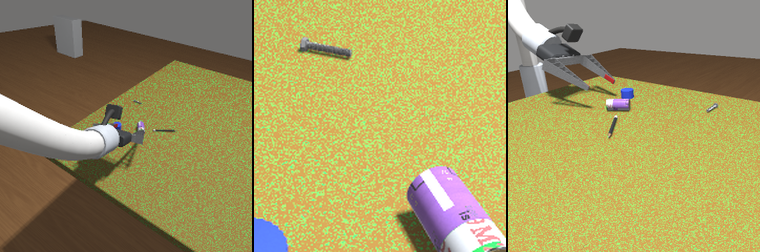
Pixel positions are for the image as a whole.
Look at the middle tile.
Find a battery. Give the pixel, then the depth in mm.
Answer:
(460, 229), 175 mm

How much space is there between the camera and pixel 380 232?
20.1cm

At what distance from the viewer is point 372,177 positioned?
9.16 inches

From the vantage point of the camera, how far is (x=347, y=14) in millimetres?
427

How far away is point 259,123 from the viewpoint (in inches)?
10.31

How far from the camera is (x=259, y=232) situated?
6.56 inches

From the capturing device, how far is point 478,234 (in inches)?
6.72

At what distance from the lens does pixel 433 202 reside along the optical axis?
0.620ft

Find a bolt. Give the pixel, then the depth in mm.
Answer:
(323, 49), 345 mm
